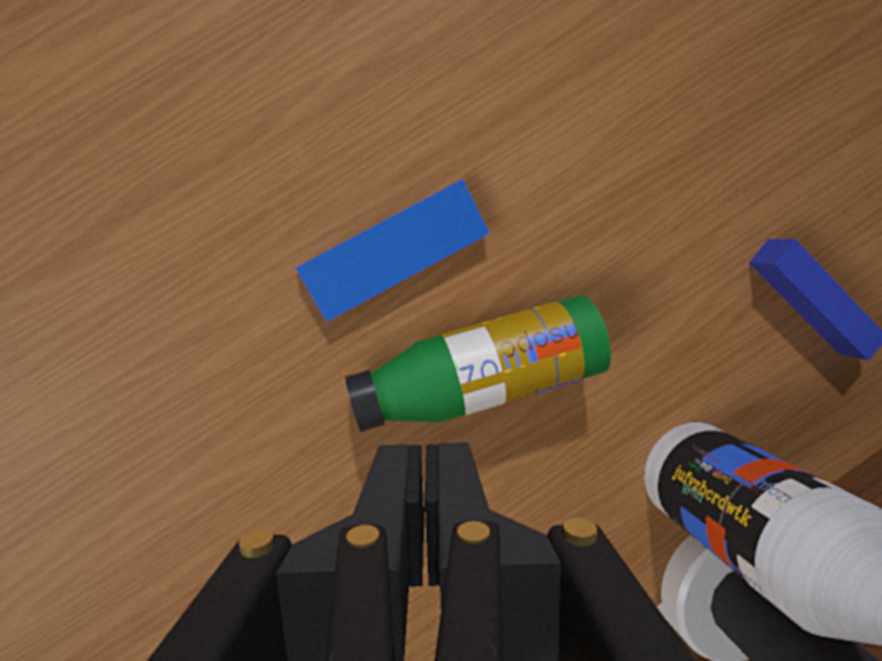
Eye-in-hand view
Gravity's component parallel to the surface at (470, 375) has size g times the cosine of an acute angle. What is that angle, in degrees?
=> 82
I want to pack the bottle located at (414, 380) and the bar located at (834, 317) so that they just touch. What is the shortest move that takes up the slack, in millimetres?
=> 115
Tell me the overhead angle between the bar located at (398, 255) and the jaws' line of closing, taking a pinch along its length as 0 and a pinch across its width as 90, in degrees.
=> 26
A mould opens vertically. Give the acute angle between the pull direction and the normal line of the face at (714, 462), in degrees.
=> 90
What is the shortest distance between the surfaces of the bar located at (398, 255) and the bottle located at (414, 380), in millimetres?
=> 30
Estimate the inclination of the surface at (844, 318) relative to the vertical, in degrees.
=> 90
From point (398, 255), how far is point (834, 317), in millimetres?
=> 259
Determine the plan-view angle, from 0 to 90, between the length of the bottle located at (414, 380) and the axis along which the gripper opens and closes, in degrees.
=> 12
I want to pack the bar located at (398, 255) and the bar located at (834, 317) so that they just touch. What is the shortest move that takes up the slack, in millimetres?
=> 165
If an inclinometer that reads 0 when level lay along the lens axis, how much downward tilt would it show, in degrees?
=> 77
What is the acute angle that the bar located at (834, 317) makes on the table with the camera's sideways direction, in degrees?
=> 40
